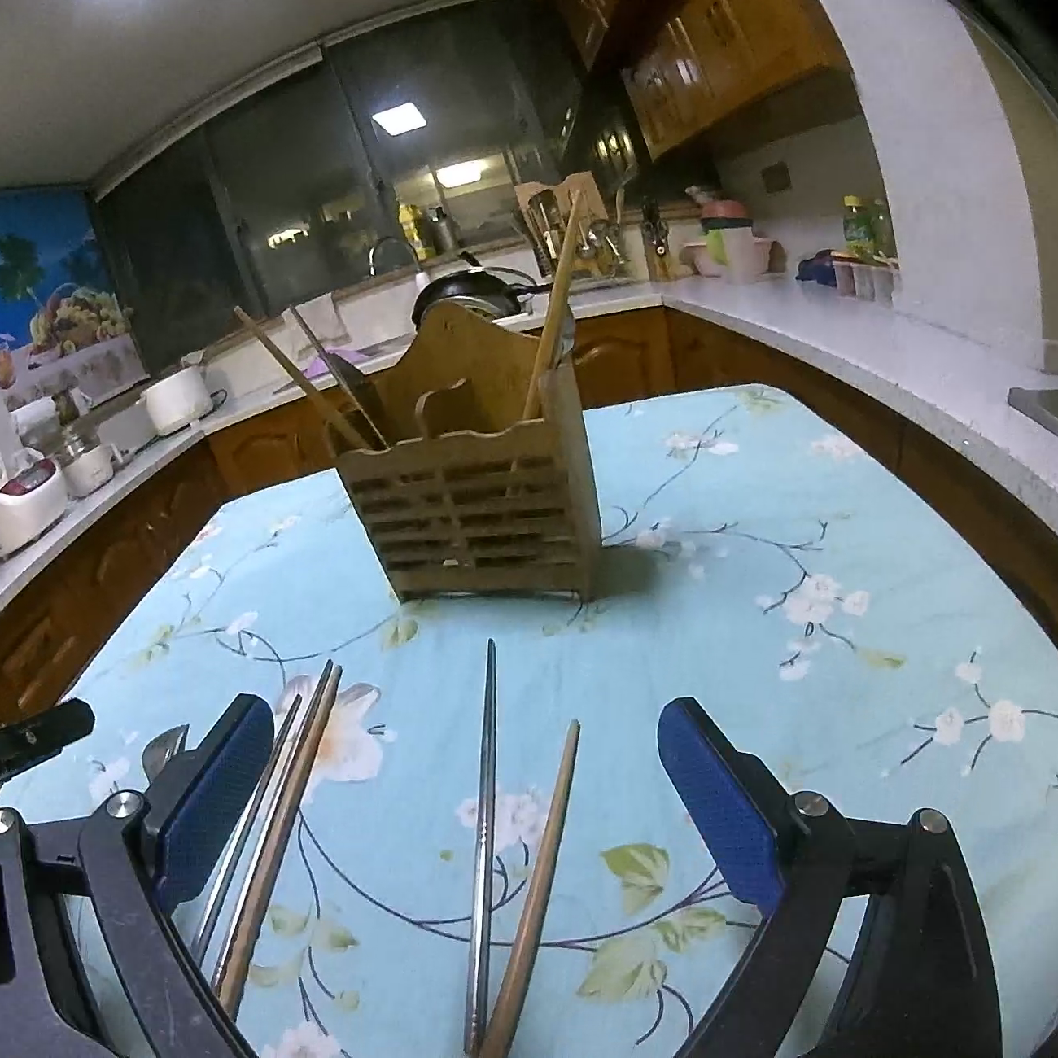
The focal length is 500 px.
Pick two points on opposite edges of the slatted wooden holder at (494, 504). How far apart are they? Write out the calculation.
Actual size ≈ 19.1 cm
Edge pixels: (438, 305), (481, 593)
Size in the image = √((481 - 438)² + (593 - 305)²) = 291 px
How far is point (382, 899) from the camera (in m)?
0.174
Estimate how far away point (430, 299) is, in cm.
131.0
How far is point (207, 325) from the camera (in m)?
1.899
